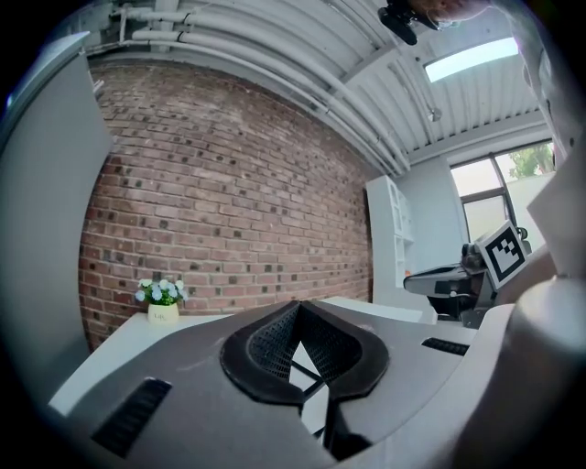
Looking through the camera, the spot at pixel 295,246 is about 90.4 cm away.
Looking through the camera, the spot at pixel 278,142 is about 94.1 cm away.
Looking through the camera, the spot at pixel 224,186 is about 69.3 cm away.
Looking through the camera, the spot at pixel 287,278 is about 84.0 cm away.
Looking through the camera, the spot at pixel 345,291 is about 112.8 cm away.
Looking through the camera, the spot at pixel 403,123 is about 141.8 cm away.
